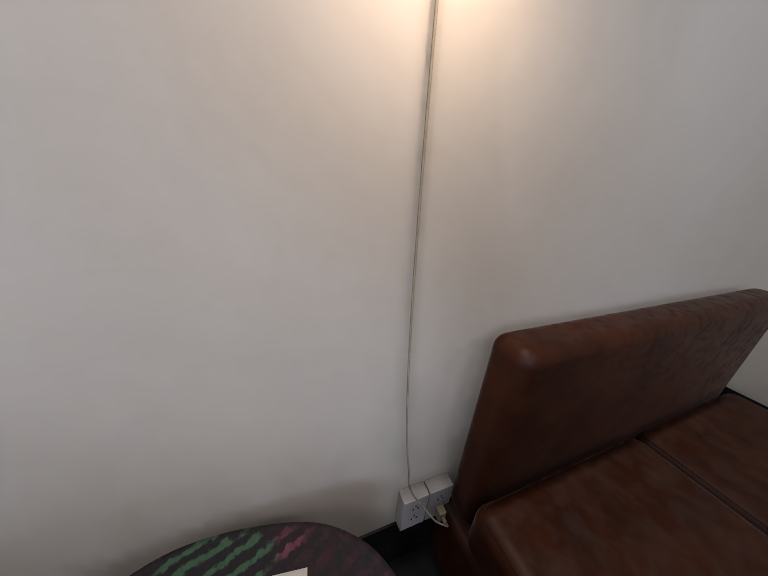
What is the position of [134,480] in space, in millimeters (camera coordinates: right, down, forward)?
(-372, 287, 412)

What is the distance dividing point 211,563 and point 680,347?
1.096m

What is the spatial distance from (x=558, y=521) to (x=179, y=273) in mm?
836

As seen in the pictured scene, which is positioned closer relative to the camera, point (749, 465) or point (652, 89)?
point (652, 89)

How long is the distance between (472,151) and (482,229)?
4.88 inches

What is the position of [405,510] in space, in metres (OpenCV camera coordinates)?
(0.052, 0.541, 0.672)

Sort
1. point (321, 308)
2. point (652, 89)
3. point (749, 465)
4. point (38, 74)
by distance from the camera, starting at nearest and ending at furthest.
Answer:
point (38, 74) < point (321, 308) < point (652, 89) < point (749, 465)

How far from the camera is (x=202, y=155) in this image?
0.952 ft

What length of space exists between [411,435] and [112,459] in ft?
1.669

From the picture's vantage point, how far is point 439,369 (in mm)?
567

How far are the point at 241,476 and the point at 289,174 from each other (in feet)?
1.676

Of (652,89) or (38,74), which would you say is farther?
(652,89)

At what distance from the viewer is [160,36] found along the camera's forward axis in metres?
0.246

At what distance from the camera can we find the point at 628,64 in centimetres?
44.1

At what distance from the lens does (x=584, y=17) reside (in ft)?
1.258

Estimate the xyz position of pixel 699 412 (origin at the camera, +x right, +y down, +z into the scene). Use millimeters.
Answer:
(1043, 412, 914)

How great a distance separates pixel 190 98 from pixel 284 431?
48.3cm

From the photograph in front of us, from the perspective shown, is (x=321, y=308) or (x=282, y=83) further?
(x=321, y=308)

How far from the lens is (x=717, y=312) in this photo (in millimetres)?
737

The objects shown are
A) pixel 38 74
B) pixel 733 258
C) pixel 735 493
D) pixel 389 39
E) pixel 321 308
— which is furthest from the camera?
pixel 733 258

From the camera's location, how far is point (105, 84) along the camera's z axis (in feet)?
0.806

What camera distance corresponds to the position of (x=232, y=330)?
0.376m

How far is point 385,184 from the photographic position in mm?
374
